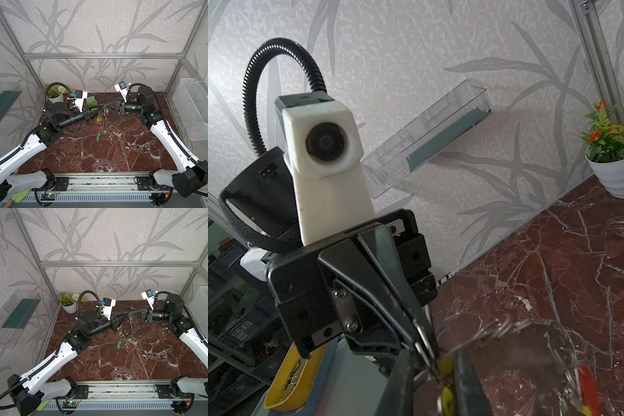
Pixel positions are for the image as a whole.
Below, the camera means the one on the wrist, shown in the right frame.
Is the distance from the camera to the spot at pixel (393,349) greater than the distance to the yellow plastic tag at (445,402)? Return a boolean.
true
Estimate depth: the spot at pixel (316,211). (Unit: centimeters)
16.1 cm
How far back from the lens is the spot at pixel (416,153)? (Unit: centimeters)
63.7 cm
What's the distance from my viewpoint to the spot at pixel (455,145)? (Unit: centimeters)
71.9 cm
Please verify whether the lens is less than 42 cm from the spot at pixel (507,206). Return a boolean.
false
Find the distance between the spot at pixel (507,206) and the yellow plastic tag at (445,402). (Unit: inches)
31.2 in
